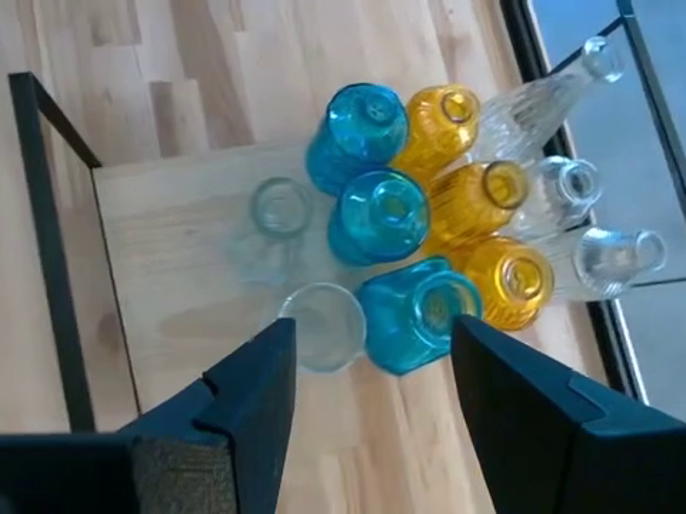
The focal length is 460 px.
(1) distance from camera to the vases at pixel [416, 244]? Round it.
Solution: 0.32 metres.
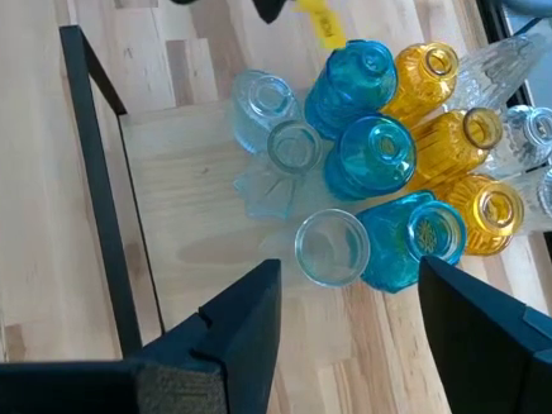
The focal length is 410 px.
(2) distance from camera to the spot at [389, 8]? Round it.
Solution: 0.50 metres.
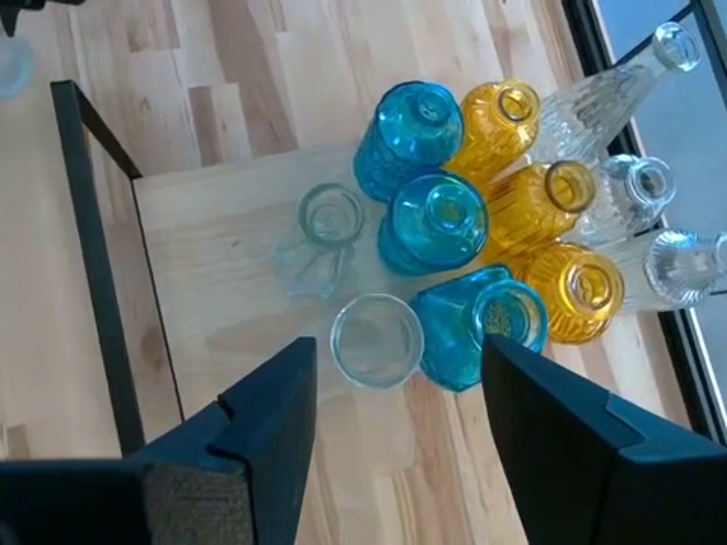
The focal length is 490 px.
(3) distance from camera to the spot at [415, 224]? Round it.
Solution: 0.32 metres.
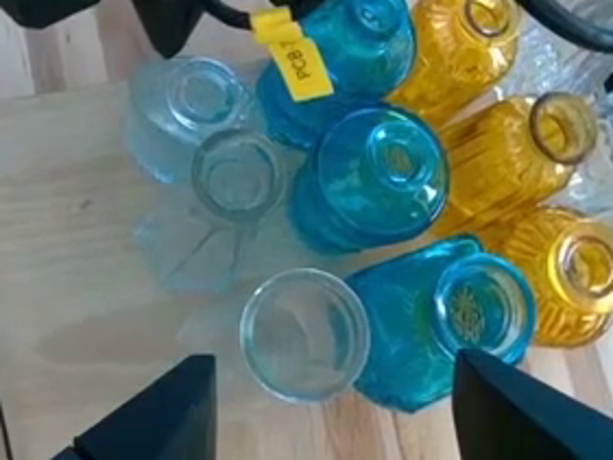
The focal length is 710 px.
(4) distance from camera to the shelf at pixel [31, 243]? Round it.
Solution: 0.36 metres.
